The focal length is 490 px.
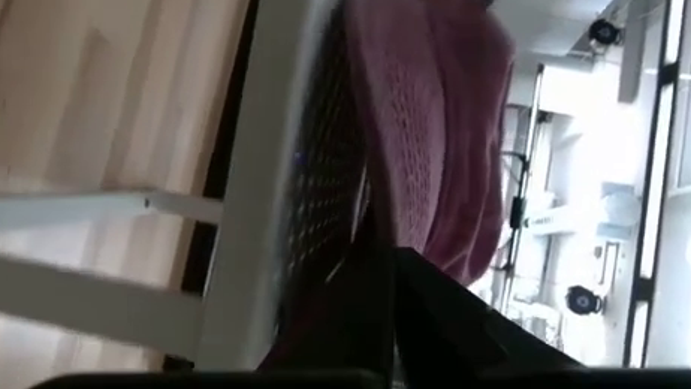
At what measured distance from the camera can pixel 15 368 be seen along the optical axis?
226mm

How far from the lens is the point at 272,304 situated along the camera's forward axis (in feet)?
0.395

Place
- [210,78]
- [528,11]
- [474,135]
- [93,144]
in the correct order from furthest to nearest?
[528,11], [210,78], [93,144], [474,135]

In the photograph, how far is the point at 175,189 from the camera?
36.6 centimetres

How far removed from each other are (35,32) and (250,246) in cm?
16.3

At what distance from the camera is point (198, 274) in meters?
0.416

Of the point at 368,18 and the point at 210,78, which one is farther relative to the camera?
the point at 210,78

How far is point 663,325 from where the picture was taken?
281.9cm

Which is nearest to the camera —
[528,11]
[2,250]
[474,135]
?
[474,135]

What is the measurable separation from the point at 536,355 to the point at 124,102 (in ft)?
0.902

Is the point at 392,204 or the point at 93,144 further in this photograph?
the point at 93,144

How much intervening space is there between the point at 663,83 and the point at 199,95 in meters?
2.611

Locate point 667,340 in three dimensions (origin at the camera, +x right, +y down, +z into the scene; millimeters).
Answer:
(1867, 845, 2792)

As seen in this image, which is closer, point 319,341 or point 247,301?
point 319,341

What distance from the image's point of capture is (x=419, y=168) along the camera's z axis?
127 millimetres

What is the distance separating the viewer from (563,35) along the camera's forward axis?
12.790 feet

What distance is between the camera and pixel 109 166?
0.276m

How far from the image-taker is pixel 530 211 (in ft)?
12.568

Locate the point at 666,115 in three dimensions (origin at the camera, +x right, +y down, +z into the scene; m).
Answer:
(1.565, -0.383, 2.331)

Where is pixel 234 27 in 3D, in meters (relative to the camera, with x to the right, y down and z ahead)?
(-0.098, -0.146, 0.423)

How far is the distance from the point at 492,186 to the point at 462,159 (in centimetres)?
1.3

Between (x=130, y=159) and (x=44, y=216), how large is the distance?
7.6 cm

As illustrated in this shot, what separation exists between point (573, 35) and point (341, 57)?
435.8 cm
